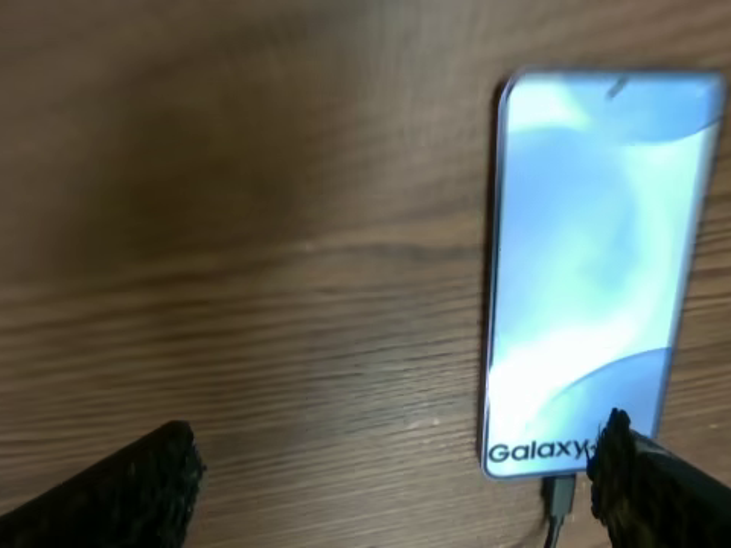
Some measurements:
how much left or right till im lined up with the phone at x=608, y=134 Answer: right: 6.7 centimetres
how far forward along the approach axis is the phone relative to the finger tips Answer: 9.4 centimetres
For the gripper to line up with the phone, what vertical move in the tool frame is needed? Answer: up: 4.3 centimetres
